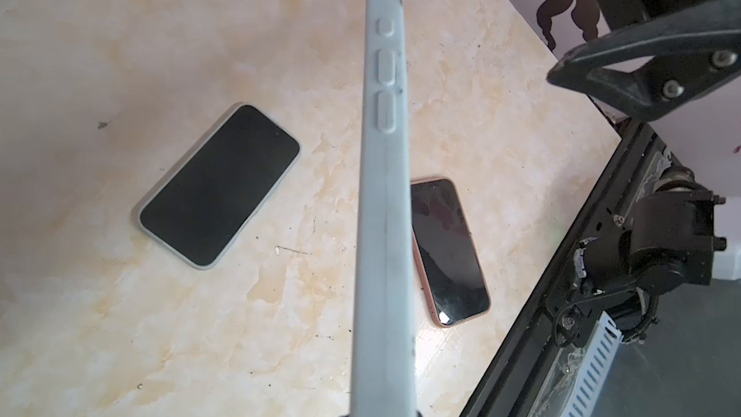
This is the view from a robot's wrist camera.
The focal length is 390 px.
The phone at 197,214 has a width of 0.075 m.
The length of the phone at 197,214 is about 0.147 m.
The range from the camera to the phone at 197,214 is 0.335 m.
